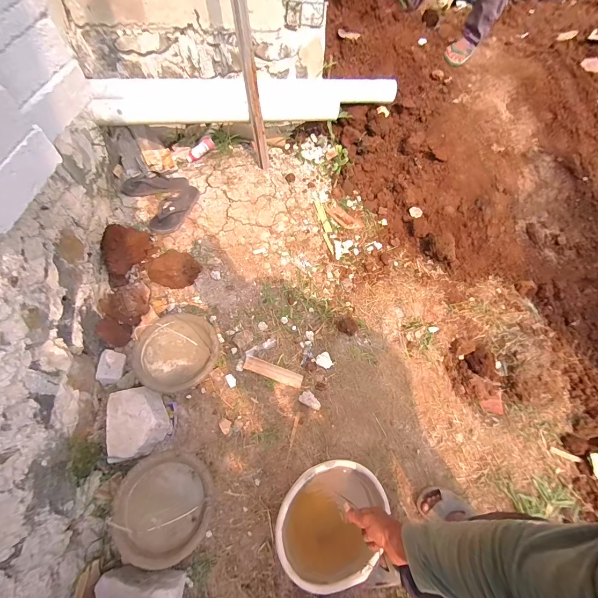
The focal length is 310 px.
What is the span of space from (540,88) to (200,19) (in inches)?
66.14

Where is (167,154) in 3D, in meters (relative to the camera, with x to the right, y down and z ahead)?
(-0.580, -0.640, 1.360)

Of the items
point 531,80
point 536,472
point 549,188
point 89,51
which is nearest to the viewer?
point 536,472

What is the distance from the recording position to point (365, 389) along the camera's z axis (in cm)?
109.7

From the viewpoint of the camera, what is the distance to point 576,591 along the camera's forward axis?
0.23 meters

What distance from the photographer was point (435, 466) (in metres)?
1.00

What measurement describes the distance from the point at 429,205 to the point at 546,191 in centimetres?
56.3

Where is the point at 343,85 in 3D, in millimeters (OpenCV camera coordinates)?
(217, -1046, 1508)

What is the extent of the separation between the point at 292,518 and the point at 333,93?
5.794 ft

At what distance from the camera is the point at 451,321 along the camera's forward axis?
120.8 cm

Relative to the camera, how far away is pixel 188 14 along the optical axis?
120.3 cm

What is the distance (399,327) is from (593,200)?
3.589 feet

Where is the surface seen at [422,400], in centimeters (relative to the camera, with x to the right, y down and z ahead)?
(43.2, 35.4, 107.5)

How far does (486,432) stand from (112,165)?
1.80m

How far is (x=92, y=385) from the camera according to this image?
1.00 m

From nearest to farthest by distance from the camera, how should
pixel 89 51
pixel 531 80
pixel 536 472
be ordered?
pixel 536 472 < pixel 89 51 < pixel 531 80

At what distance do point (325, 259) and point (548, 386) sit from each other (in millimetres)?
967

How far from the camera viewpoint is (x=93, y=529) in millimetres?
867

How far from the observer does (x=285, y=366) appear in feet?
3.71

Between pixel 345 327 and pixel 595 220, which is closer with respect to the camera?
pixel 345 327

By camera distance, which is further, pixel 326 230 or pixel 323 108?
pixel 323 108

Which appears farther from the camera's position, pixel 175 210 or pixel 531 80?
pixel 531 80

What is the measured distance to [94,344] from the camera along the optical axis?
1053mm
